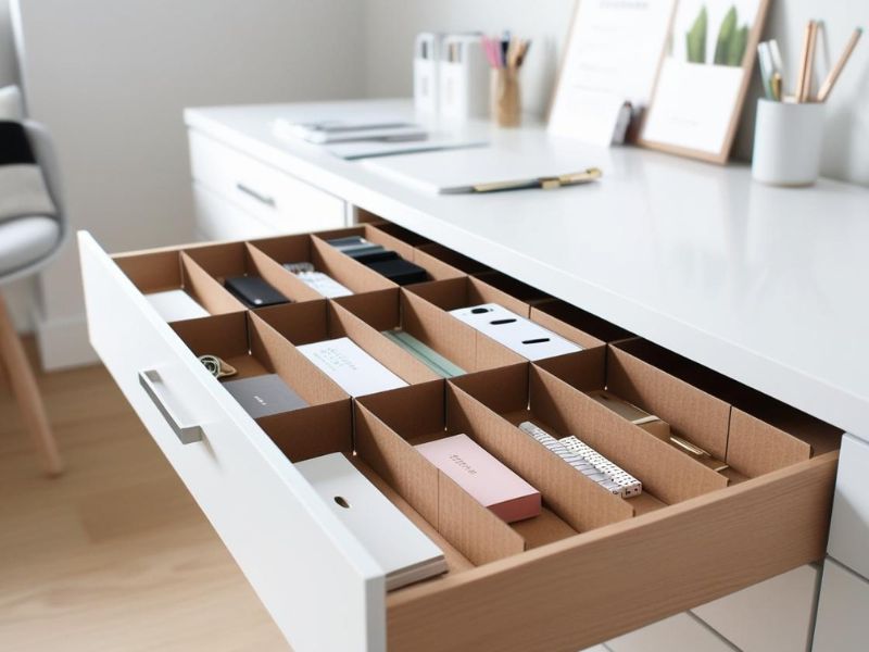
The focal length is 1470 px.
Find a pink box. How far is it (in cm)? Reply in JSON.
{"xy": [483, 477], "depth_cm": 110.7}
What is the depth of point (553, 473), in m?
1.08
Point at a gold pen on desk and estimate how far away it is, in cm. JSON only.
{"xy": [542, 182], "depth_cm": 154.7}
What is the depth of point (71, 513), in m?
2.05
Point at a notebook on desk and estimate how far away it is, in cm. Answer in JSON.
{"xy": [474, 168], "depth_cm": 163.8}
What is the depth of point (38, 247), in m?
2.11
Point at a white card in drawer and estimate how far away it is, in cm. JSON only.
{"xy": [374, 521], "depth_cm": 104.5}
